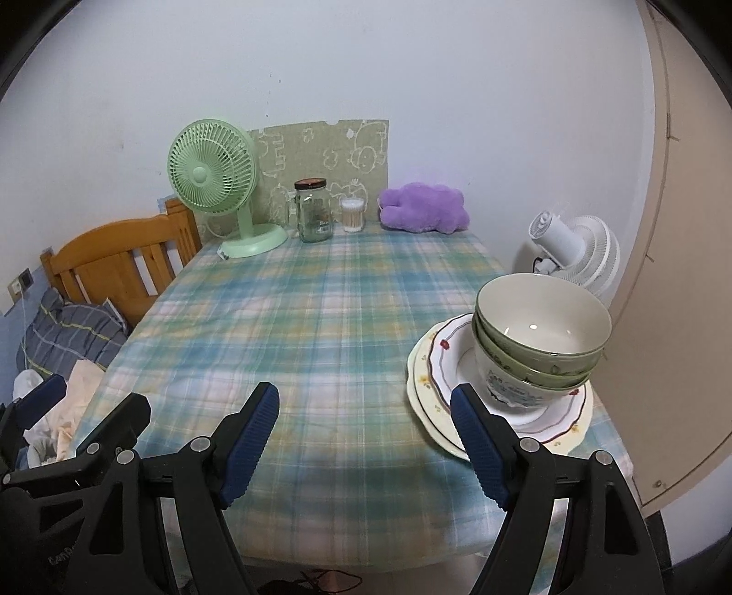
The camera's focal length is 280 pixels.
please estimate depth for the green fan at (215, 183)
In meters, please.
about 0.443m
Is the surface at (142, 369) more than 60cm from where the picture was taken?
no
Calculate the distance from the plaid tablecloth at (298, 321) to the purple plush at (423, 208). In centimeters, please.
about 41.9cm
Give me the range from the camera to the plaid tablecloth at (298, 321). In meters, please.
about 0.397m
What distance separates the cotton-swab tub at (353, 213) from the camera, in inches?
about 25.1in
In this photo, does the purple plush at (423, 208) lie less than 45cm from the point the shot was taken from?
no
